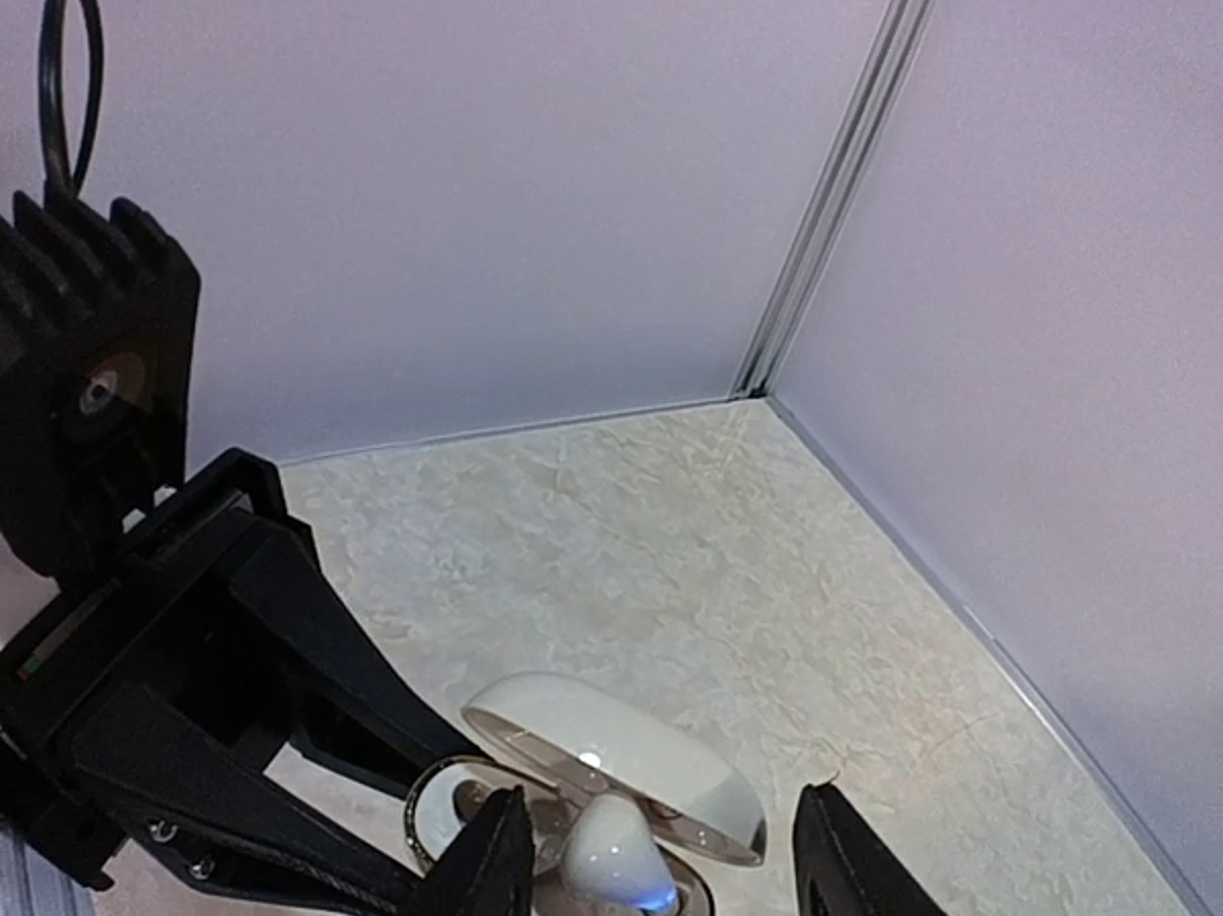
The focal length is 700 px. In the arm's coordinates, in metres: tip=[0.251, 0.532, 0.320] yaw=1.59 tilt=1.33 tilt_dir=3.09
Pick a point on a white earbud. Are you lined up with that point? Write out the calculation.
White earbud: pixel (613, 862)
Spot straight below the gripper: (662, 820)
Offset right in the picture ≈ -0.008 m
Offset up in the picture ≈ -0.009 m
Picture right, in the arm's axes = (cos(yaw), sin(yaw)) = (cos(1.59), sin(1.59)) = (-0.019, 1.000)
Picture up, in the arm's axes = (-sin(yaw), cos(yaw)) = (-1.000, -0.019)
Move = offset right × picture right + offset up × picture up = -0.008 × (-0.019, 1.000) + (-0.009) × (-1.000, -0.019) = (0.009, -0.008) m
Target = tip + move = (0.251, 0.532) + (0.009, -0.008) = (0.260, 0.524) m
Distance to move = √(0.009² + (-0.008)²) = 0.012 m
Lined up (within 0.02 m)? 0.012 < 0.02, so yes
